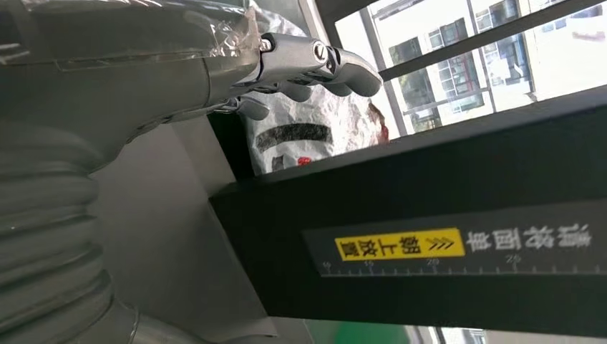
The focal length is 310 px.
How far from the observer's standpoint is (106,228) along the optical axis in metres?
0.212

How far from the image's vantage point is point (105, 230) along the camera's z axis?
211 millimetres
